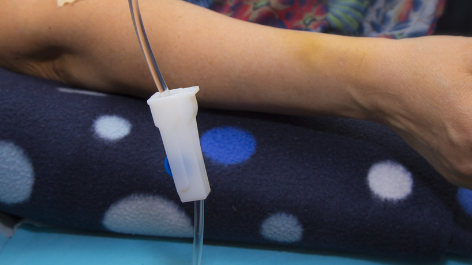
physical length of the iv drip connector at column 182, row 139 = 0.05 metres
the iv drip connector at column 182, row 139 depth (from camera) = 0.24 metres
